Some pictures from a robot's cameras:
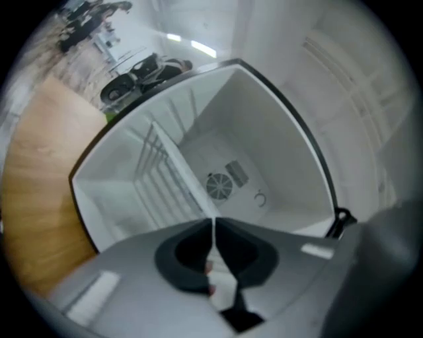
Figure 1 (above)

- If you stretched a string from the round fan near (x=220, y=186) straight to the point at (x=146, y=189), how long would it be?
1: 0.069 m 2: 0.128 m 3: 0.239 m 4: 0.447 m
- 3: 0.239 m
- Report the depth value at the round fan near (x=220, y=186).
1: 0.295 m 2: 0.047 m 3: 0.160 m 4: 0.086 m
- 1: 0.295 m
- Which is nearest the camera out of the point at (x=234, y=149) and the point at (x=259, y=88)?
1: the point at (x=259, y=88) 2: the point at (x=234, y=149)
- 1: the point at (x=259, y=88)
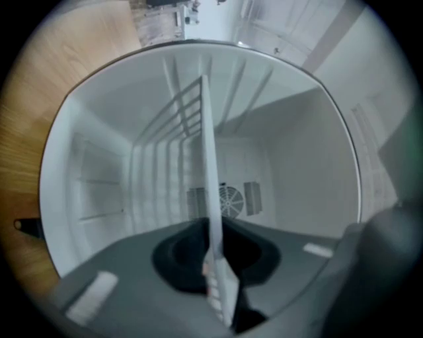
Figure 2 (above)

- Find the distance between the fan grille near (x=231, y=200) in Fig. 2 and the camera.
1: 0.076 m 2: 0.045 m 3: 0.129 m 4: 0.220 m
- 4: 0.220 m
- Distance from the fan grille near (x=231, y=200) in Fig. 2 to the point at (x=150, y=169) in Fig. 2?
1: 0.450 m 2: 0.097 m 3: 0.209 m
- 3: 0.209 m
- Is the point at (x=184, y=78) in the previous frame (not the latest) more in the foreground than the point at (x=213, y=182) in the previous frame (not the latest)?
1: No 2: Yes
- 2: Yes
